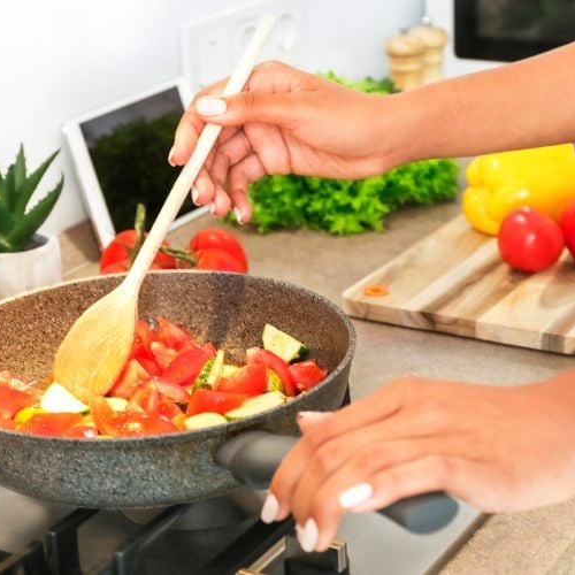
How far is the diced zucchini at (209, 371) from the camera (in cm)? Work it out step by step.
Endpoints: (224, 350), (201, 388)
Actual size ≈ 3.5 cm
Size in pixels = √((224 - 201)² + (388 - 350)²) = 44 px
Focal length ≈ 1300 px
Distance = focal length · actual size / size in pixels = 1300 · 3.5 / 44 = 103.4 cm
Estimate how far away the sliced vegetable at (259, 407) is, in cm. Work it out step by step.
Endpoints: (225, 416), (285, 395)
Actual size ≈ 4.8 cm
Size in pixels = √((285 - 225)² + (416 - 395)²) = 64 px
Distance = focal length · actual size / size in pixels = 1300 · 4.8 / 64 = 97.5 cm
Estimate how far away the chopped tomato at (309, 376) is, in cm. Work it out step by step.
Endpoints: (295, 387), (325, 370)
Actual size ≈ 2.7 cm
Size in pixels = √((325 - 295)² + (387 - 370)²) = 34 px
Distance = focal length · actual size / size in pixels = 1300 · 2.7 / 34 = 103.2 cm
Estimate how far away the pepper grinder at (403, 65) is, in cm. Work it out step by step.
Endpoints: (404, 33), (404, 90)
Actual size ≈ 8.8 cm
Size in pixels = 90 - 33 = 57 px
Distance = focal length · actual size / size in pixels = 1300 · 8.8 / 57 = 200.7 cm
